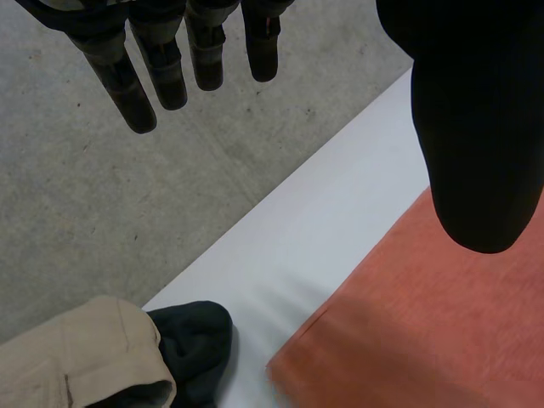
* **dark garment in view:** Y
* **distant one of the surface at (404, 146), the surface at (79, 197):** the surface at (79, 197)
